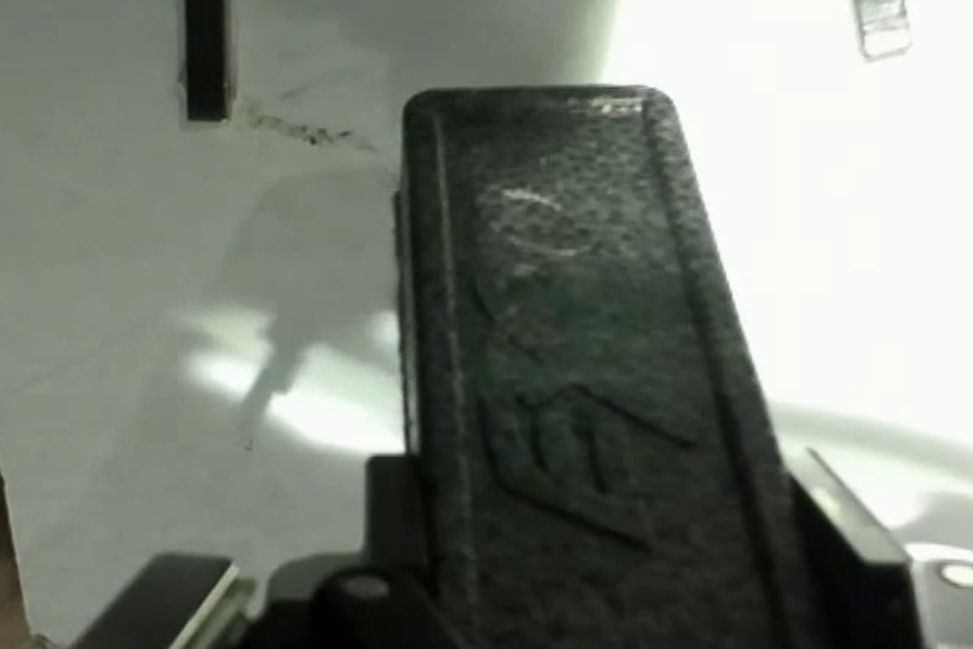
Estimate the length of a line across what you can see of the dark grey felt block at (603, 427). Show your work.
Real size ≈ 5.0 cm
Opposite edges: (416, 475), (759, 388)
Size in pixels = √((759 - 416)² + (475 - 388)²) = 354 px
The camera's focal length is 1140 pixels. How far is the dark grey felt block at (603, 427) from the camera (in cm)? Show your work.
Depth = focal length · real size / size in pixels = 1140 · 5.0 / 354 = 16.1 cm
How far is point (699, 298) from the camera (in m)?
0.171
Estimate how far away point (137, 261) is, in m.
0.278
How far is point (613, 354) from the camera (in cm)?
16.5
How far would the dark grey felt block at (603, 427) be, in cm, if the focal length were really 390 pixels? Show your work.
Depth = focal length · real size / size in pixels = 390 · 5.0 / 354 = 5.5 cm
